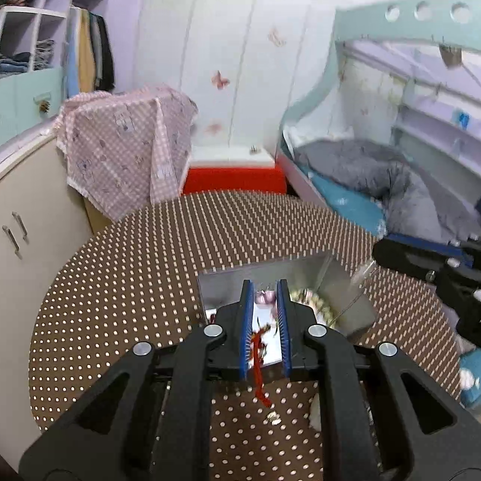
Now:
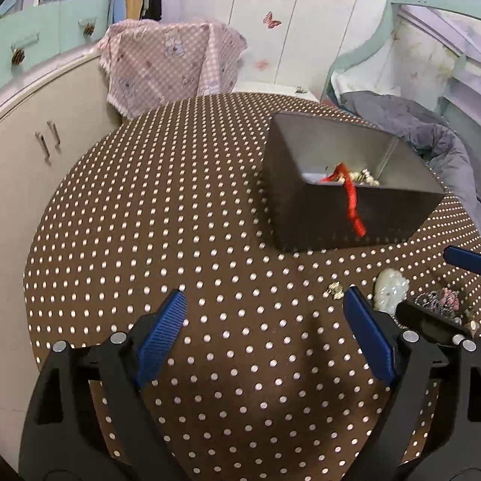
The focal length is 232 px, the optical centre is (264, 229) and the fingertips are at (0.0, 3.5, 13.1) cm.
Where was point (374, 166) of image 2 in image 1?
[313, 278]
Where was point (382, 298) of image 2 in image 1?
[315, 417]
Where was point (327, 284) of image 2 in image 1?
[265, 414]
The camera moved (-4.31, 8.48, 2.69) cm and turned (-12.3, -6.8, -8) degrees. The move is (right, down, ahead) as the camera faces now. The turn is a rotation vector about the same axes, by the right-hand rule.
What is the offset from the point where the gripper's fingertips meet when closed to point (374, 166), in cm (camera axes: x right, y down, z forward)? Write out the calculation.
Match in image 1: (313, 278)
Lens distortion: too large to triangulate
Depth ≈ 23.2 cm
Right of the camera ≈ 12.3 cm
Down from the camera ≈ -7.1 cm
From the fingertips = (right, down, depth) - fingertips = (12.3, -7.1, 23.2) - (0.0, 3.5, 13.1) = (12.3, -10.6, 10.1) cm
Between the fingers? no
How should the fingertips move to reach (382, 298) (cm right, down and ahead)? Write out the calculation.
Match in image 1: (315, 417)
Lens distortion: too large to triangulate
Depth ≈ 14.8 cm
Right of the camera ≈ 8.7 cm
Down from the camera ≈ 5.0 cm
From the fingertips = (right, down, depth) - fingertips = (8.7, 5.0, 14.8) - (0.0, 3.5, 13.1) = (8.7, 1.5, 1.7) cm
Between the fingers? no
